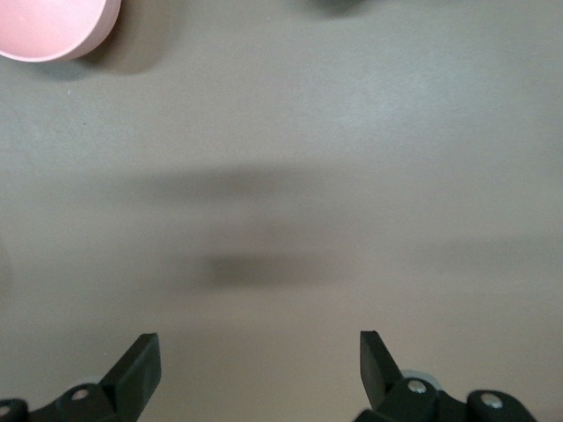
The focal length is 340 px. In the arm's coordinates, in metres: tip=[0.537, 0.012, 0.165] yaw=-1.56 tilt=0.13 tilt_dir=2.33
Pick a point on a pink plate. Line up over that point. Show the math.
Pink plate: pixel (40, 30)
Spot straight below the gripper: (287, 238)
Offset right in the image ≈ -0.215 m
Offset up in the image ≈ 0.189 m
Image right, in the arm's axes = (cos(yaw), sin(yaw)) = (cos(-1.56), sin(-1.56)) = (0.011, -1.000)
Image up, in the arm's axes = (-sin(yaw), cos(yaw)) = (1.000, 0.011)
Move = offset right · image right + offset up · image up = -0.215 · (0.011, -1.000) + 0.189 · (1.000, 0.011) = (0.187, 0.217) m
Target = tip + move = (0.537, 0.012) + (0.187, 0.217) = (0.724, 0.229) m
Distance to move = √(0.187² + 0.217²) = 0.286 m
Lined up already (within 0.02 m)? 0.286 ≥ 0.02, so no
